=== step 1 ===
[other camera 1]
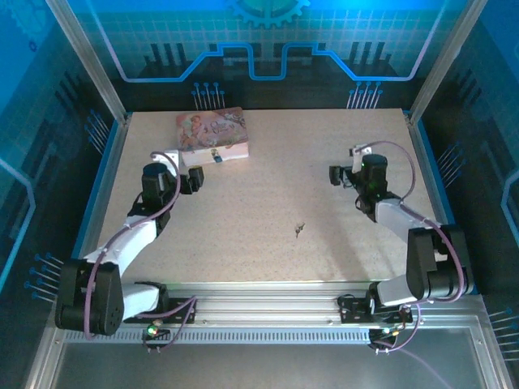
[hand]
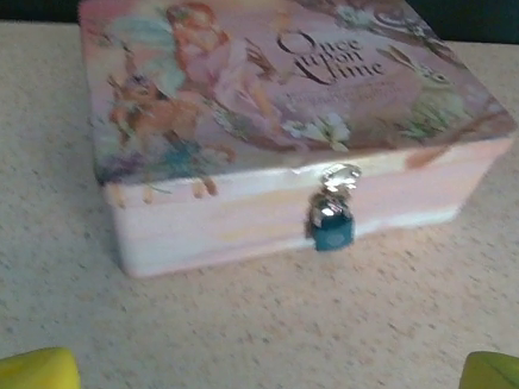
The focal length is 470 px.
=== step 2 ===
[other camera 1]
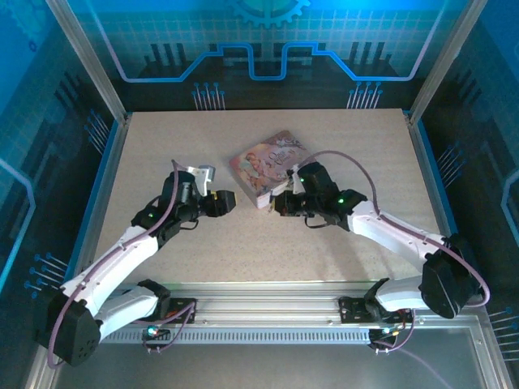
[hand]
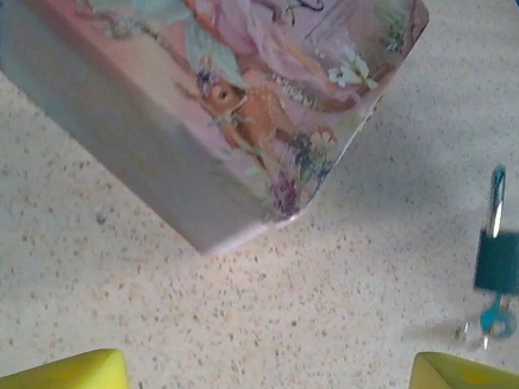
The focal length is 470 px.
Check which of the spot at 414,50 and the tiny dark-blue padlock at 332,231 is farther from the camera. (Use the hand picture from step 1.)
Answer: The spot at 414,50.
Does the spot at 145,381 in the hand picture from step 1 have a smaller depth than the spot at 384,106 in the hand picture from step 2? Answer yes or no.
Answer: Yes.
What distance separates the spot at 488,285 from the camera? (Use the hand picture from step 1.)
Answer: 11.9 inches.
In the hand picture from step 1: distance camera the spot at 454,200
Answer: 12.3 inches.
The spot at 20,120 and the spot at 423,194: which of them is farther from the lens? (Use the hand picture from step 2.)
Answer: The spot at 423,194.
